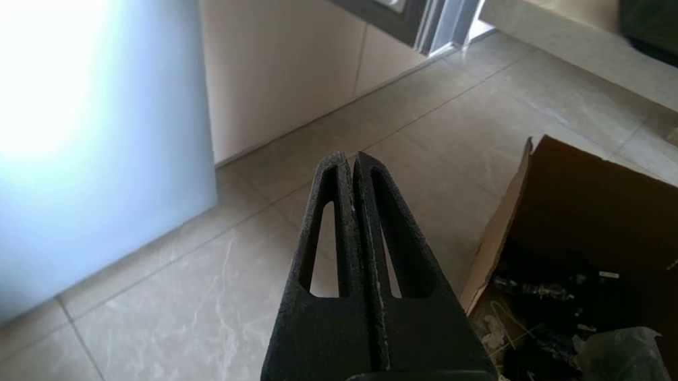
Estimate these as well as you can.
[INFO] depth of the spot at (x=115, y=181): 94 cm.
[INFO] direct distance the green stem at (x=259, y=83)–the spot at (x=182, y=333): Green stem not visible.
[INFO] open cardboard box visible: Yes.
[INFO] nearer to lens (the spot at (x=251, y=255) / the spot at (x=476, y=173)): The spot at (x=251, y=255).
